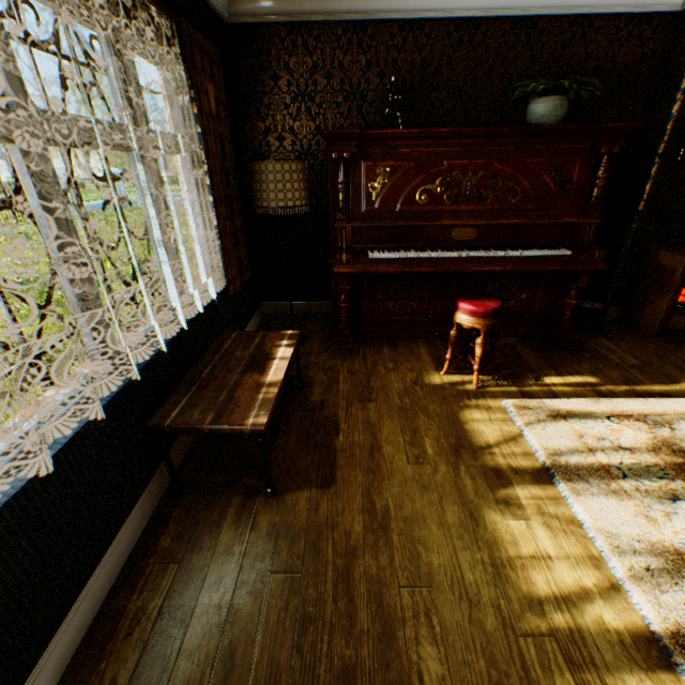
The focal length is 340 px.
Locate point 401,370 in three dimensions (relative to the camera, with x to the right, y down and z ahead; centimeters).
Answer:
(57, 27, 329)

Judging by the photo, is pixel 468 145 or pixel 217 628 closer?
pixel 217 628

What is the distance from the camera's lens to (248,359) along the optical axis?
2.42 metres

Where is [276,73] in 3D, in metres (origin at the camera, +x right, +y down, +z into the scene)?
(-0.67, -2.72, 3.46)

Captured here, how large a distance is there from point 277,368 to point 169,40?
7.43 ft

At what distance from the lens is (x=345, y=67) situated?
3.44 metres

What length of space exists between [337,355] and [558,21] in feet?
12.6

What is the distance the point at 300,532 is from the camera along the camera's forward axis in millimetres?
1853

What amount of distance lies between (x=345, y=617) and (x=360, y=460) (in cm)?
90

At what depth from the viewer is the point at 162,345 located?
2.15 meters

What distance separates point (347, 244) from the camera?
3.33 metres

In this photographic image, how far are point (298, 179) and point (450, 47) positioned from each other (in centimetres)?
207

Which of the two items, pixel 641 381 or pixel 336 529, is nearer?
pixel 336 529

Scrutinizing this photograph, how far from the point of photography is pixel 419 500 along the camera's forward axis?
2.02m

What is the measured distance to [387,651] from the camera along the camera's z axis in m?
1.39

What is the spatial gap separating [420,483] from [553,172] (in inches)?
117

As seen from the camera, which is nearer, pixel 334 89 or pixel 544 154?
pixel 544 154

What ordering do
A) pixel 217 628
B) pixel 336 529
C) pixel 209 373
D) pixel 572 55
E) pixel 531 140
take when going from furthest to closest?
pixel 572 55, pixel 531 140, pixel 209 373, pixel 336 529, pixel 217 628

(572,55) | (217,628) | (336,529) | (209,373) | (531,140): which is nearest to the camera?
(217,628)

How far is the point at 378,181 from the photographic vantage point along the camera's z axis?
316 cm

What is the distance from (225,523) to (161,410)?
0.73m

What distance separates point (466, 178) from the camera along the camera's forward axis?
314cm

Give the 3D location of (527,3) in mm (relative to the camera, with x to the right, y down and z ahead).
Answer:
(1709, -3135, 3170)
